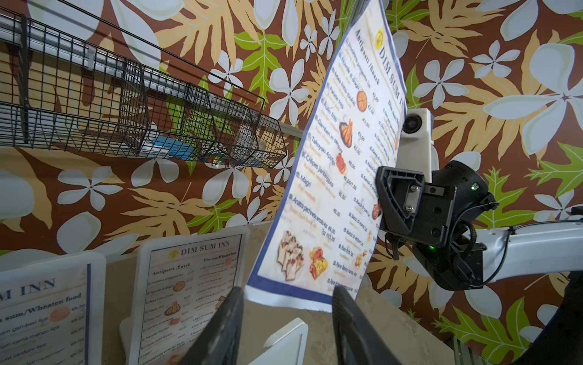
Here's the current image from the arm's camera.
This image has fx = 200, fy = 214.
how far ahead of the gripper tips is the menus at (318, 246) along its axis
0.040m
How far does the menu at (189, 270) lie from the point of view of this shot?
0.301m
In the left-right direction, how far is the menus at (318, 246) from the fingers?
0.019m right
Side of the menu at (189, 270) with respect to the end effector: left or right?
left
